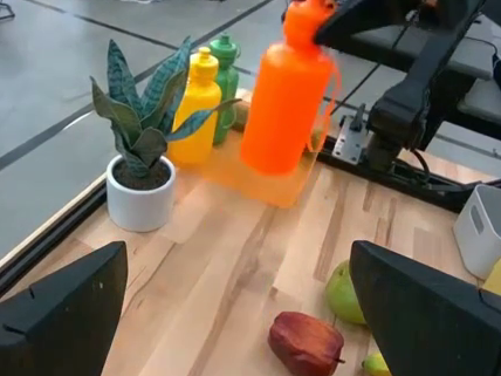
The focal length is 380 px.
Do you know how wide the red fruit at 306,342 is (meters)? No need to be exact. roughly 0.07 m
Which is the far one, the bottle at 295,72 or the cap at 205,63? the cap
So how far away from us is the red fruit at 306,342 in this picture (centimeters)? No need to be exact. roughly 39 cm
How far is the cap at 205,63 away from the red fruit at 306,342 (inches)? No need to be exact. roughly 16 in
